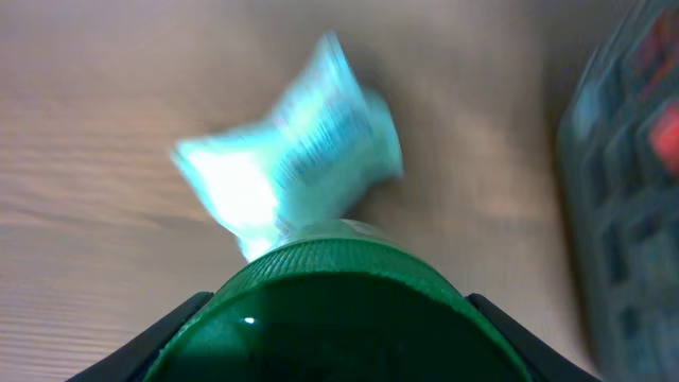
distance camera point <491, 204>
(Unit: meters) Depth: 0.212 m.
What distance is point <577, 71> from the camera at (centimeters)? Roughly 22.5 cm.
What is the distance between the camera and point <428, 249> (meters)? Maybe 0.209 m.
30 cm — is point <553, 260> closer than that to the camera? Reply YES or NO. YES
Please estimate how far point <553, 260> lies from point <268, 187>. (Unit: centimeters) They're about 17.0 cm apart.
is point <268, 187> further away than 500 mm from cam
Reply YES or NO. NO
